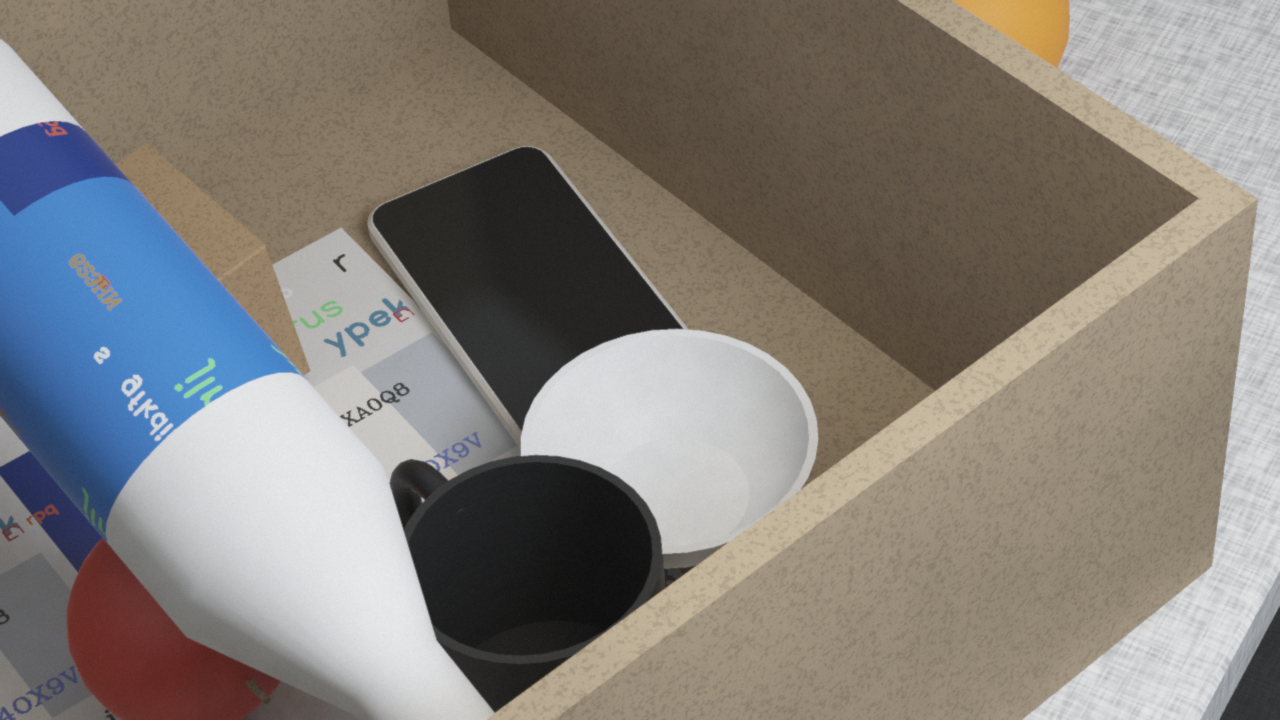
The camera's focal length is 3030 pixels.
From the viewpoint of this photo, the point at column 999, row 560 is 0.89 m away.
From the viewpoint of this photo, the mug at column 525, row 562 is 0.97 m away.
From the viewpoint of this photo, the bowl at column 683, row 431 is 1.04 m away.
From the viewpoint of this photo, the phone at column 515, row 274 is 1.10 m away.
From the viewpoint of this photo, the point at column 92, row 646 is 0.93 m away.
From the viewpoint of this photo, the point at column 1119, row 341 is 0.87 m away.
The point at column 1208, row 74 has a depth from the camera of 1.16 m.
Between the point at column 982, row 486 and the point at column 492, row 11, the one closer to the camera is the point at column 982, row 486.
